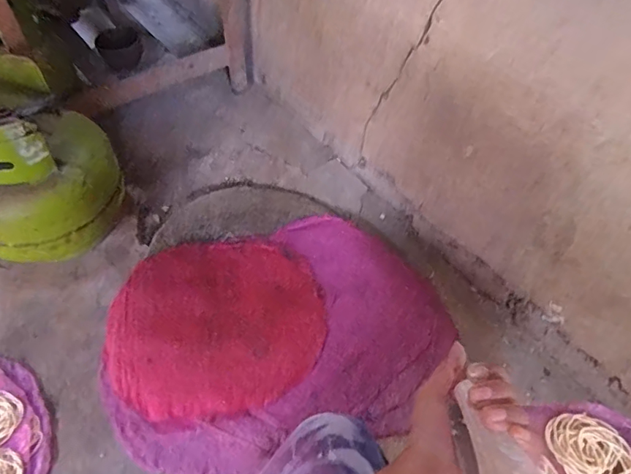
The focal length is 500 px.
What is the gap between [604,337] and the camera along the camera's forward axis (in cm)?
70.0

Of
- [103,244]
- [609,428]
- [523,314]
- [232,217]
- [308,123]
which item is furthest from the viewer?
[308,123]

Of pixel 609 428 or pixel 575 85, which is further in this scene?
pixel 575 85

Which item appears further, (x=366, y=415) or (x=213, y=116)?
(x=213, y=116)

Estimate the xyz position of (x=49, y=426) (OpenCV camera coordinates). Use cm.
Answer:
(-36.6, 26.0, 68.8)

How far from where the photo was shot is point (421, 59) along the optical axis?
2.482 feet

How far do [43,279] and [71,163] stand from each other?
0.692 ft

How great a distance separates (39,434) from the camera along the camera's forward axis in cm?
67.6

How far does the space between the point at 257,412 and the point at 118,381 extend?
8.14 inches

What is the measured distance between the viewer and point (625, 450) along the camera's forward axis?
0.46m

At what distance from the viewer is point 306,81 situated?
105.9 cm

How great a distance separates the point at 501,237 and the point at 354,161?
1.156 ft

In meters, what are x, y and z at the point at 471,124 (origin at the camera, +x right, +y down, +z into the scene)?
(0.229, -0.165, 0.732)

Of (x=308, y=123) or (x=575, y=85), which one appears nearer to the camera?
(x=575, y=85)

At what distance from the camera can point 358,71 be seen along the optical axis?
2.933ft

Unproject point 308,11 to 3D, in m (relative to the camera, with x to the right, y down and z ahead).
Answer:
(-0.012, -0.426, 0.942)

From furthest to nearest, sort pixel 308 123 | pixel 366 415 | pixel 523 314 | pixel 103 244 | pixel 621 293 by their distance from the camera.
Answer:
pixel 308 123, pixel 103 244, pixel 523 314, pixel 366 415, pixel 621 293

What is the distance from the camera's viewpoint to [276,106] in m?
1.17

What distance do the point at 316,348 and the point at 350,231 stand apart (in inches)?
10.01

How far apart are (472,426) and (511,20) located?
50.1 cm

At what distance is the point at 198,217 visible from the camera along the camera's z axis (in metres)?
0.99

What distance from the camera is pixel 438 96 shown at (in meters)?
0.77

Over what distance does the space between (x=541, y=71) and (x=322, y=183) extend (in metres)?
0.52
